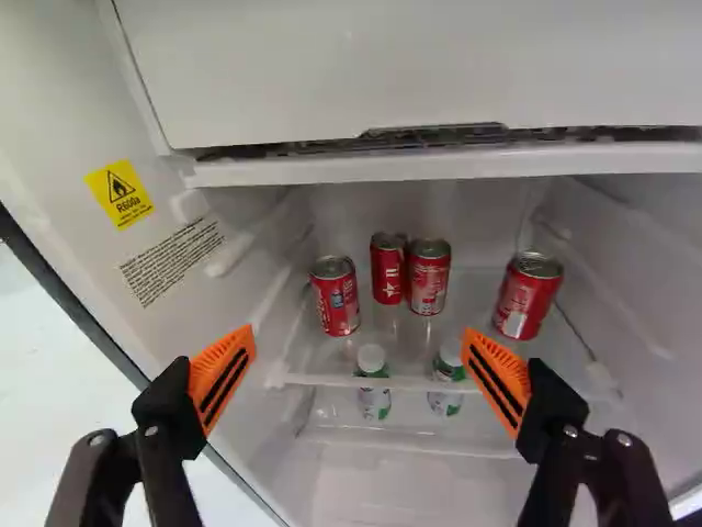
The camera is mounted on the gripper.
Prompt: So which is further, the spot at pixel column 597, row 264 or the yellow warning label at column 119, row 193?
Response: spot at pixel column 597, row 264

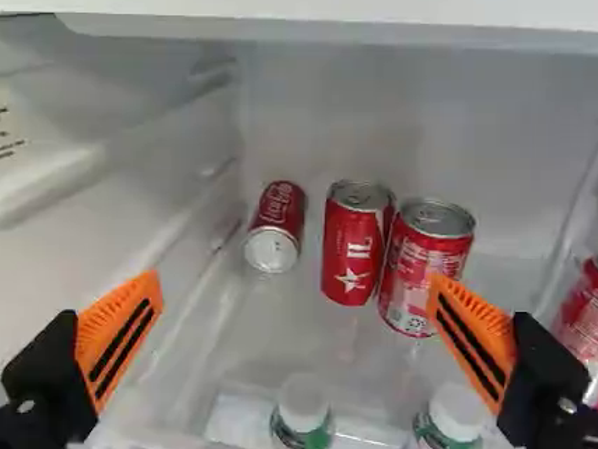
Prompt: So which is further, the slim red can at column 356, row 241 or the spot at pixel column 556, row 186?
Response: spot at pixel column 556, row 186

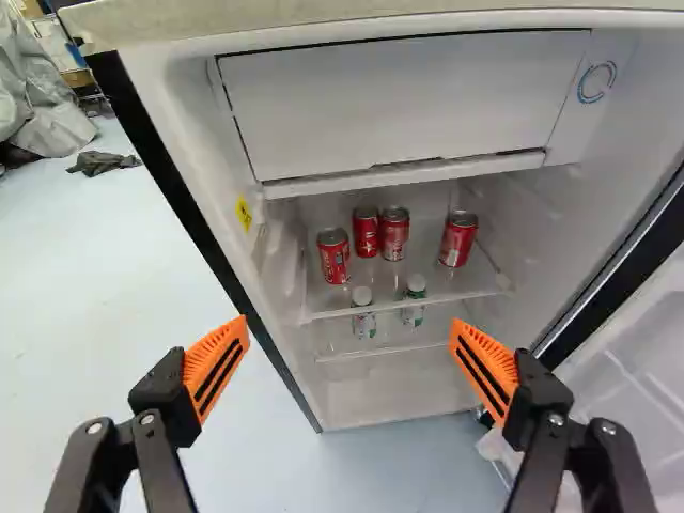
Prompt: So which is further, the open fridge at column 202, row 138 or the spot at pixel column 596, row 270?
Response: spot at pixel column 596, row 270

